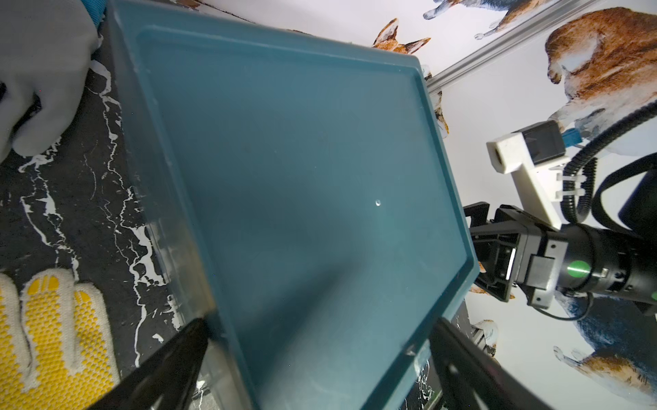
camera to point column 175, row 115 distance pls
It's roughly 82 millimeters from the lens.
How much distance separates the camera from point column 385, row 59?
That's 157 millimeters.
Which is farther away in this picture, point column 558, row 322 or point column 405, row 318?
My answer is point column 558, row 322.
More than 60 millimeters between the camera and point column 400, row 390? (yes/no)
Yes
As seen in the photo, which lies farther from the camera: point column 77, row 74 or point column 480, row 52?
Point column 480, row 52 is deeper.
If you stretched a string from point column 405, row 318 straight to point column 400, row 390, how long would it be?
Just about 34 millimeters.
